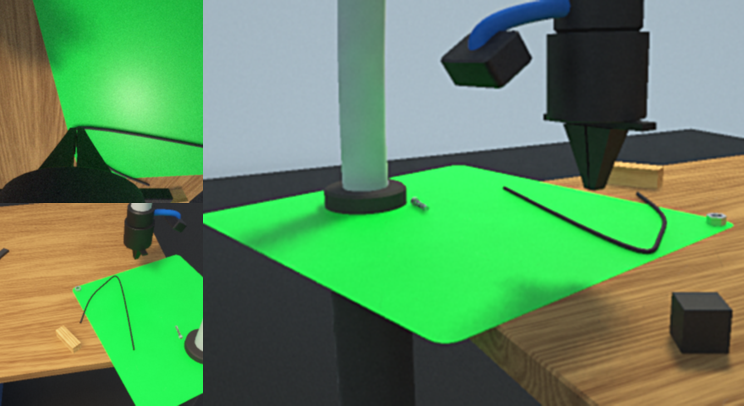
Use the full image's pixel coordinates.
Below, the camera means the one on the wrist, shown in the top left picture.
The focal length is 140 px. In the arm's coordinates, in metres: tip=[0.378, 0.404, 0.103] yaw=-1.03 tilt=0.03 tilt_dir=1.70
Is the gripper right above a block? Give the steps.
Block: pixel (178, 199)
Spot straight below the gripper: (80, 95)
Offset right in the picture ≈ 0.187 m
Offset up in the picture ≈ -0.223 m
Picture right, in the arm's axes = (cos(yaw), sin(yaw)) = (cos(-1.03), sin(-1.03)) = (0.515, -0.857)
Picture up, in the arm's axes = (-sin(yaw), cos(yaw)) = (0.857, 0.515)
Move = offset right * picture right + offset up * picture up = 0.187 * (0.515, -0.857) + (-0.223) * (0.857, 0.515) = (-0.095, -0.275) m
Target = tip + move = (0.378, 0.404) + (-0.095, -0.275) = (0.283, 0.129) m
Distance to move = sqrt((-0.095)^2 + (-0.275)^2) = 0.291 m
Lined up (within 0.02 m)? 0.291 >= 0.02, so no
